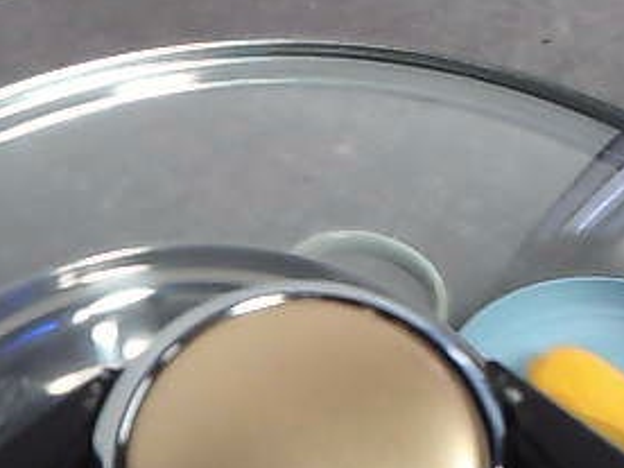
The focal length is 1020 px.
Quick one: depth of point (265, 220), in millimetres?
603 millimetres
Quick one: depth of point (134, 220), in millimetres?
598 millimetres
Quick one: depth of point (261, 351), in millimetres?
106 millimetres
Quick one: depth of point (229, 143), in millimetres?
647 millimetres
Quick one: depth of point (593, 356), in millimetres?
504 millimetres
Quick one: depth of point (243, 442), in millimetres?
100 millimetres
